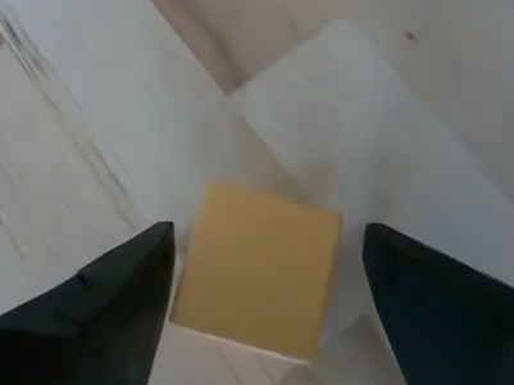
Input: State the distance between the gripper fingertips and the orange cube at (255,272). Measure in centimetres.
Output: 2.4
